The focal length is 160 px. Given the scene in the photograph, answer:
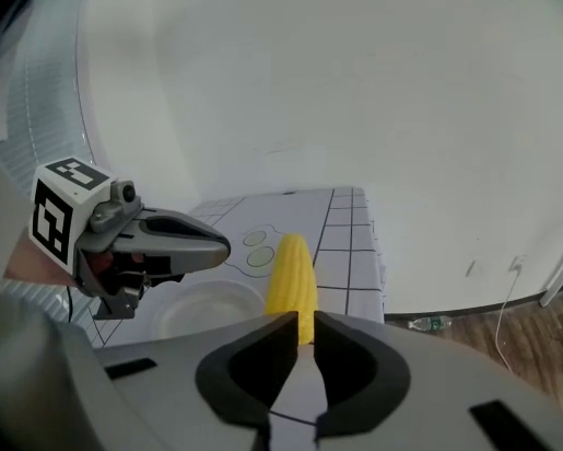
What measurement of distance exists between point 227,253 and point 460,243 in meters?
0.657

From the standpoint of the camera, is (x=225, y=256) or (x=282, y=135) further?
(x=282, y=135)

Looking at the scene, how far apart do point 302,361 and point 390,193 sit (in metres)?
0.433

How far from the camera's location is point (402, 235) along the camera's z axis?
420mm

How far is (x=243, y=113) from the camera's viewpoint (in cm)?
41.6

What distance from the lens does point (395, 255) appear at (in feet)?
1.516

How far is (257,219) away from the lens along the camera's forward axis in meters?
0.388

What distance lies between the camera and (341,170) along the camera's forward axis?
1.321 feet

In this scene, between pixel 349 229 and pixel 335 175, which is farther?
pixel 335 175

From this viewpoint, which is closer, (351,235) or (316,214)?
(351,235)

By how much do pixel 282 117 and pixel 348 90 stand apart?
0.567ft

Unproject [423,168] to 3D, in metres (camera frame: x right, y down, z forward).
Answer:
(0.351, -0.152, 0.314)

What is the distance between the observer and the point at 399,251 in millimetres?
448

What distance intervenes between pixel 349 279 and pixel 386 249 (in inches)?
14.91

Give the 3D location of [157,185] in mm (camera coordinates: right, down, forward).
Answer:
(-409, -133, 489)

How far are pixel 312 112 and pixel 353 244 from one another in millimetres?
333

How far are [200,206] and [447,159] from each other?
0.800m

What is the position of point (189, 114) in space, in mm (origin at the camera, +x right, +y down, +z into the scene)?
(-313, -365, 470)

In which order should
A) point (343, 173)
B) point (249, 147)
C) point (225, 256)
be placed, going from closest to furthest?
point (225, 256) < point (343, 173) < point (249, 147)

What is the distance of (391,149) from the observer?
32.8 centimetres

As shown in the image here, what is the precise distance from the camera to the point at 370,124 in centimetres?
32.0

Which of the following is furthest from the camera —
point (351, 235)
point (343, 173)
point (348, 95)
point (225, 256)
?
point (343, 173)

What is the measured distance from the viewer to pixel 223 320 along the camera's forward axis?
0.181m
